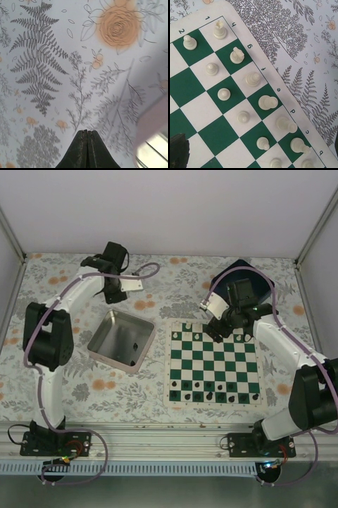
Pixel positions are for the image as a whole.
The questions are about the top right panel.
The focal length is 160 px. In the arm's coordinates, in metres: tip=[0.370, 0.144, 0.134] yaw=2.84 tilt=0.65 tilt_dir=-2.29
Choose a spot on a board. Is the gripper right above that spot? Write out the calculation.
Board: pixel (177, 84)
Spot straight below the gripper: (239, 123)
Error right in the image ≈ -0.077 m
Error up in the image ≈ 0.050 m
Image right, in the arm's axes = (cos(yaw), sin(yaw)) = (cos(2.84), sin(2.84)) = (-0.955, 0.297)
Image up, in the arm's axes = (-sin(yaw), cos(yaw)) = (-0.297, -0.955)
Move = error right * image right + error up * image up = -0.077 * (-0.955, 0.297) + 0.050 * (-0.297, -0.955) = (0.059, -0.071) m
Goal = tip + move = (0.370, 0.144) + (0.059, -0.071) = (0.429, 0.073) m
Length of the move = sqrt(0.059^2 + (-0.071)^2) = 0.092 m
Lined up (within 0.02 m)? 0.092 >= 0.02, so no
